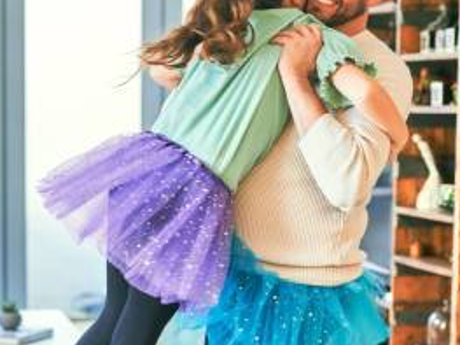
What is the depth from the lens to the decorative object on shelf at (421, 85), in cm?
504.3
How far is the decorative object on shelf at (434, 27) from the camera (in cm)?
498.4
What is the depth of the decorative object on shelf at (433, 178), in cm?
493.4
